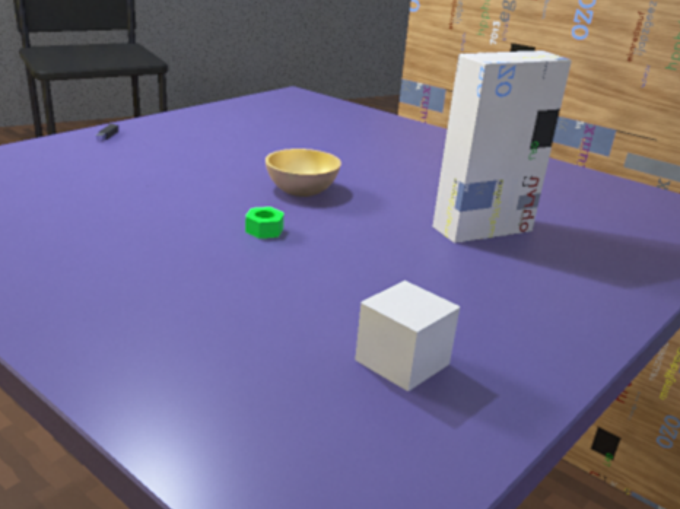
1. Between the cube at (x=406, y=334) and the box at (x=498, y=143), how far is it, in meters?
0.263 m.
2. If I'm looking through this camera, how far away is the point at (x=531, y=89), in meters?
0.622 m.
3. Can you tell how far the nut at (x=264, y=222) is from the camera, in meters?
0.636 m.
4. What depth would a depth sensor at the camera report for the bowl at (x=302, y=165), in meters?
0.777 m.
